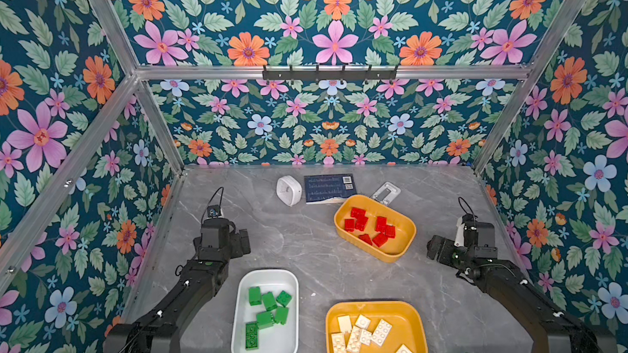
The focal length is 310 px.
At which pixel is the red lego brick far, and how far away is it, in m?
(359, 215), 1.052 m
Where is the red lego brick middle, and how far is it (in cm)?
(381, 222), 103.5 cm
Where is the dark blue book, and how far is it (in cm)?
(318, 189), 113.9 cm
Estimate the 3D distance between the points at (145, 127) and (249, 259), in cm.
56.1
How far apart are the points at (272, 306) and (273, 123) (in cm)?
61.3
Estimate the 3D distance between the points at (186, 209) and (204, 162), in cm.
23.7
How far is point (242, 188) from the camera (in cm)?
115.3
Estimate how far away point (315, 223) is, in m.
1.059
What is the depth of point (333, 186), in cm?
114.9
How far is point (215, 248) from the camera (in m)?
0.685
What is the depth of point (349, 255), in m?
0.985
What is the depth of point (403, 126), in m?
1.125
